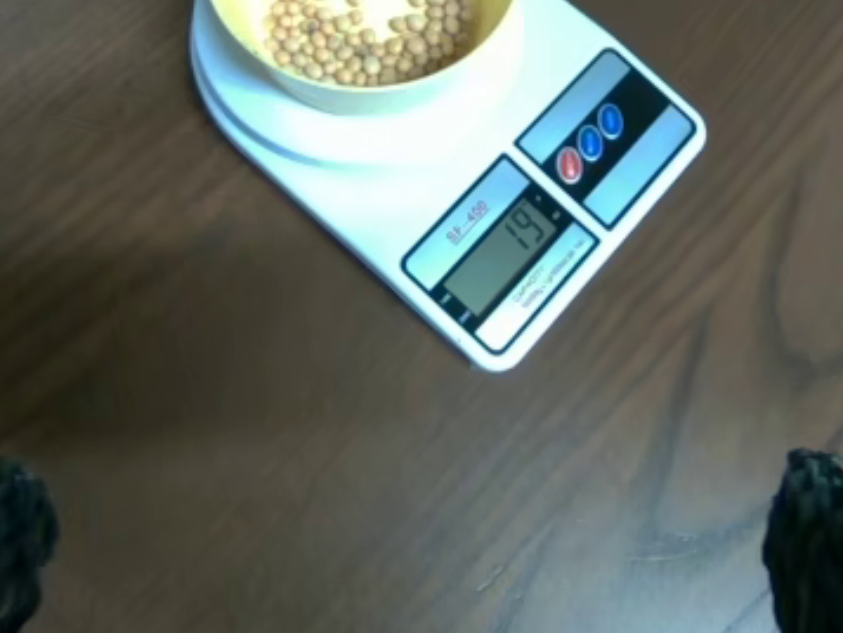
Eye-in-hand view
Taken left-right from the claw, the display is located 4.2 cm to the right.
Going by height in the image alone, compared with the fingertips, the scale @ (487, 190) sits higher.
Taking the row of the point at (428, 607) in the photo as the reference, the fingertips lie above it.
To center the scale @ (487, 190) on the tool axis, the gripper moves 3.0 cm to the right and 5.1 cm down.
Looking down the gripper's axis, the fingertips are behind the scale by 22.5 cm.
